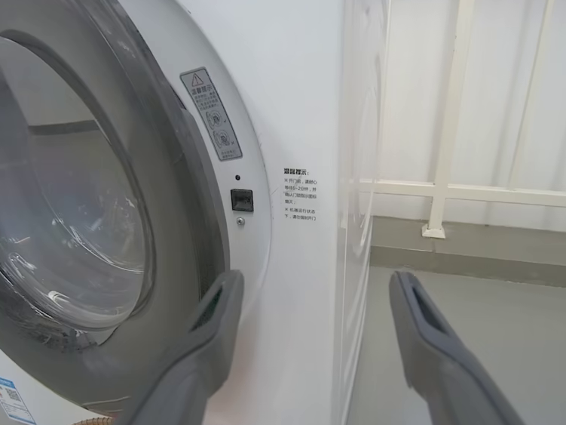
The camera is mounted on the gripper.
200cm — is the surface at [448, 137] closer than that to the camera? Yep.
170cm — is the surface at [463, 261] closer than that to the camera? Yep.
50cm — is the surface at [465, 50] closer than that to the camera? Nope.
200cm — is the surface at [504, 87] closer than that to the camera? Yep.
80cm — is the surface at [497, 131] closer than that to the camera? Nope.
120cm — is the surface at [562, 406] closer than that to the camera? Yep.
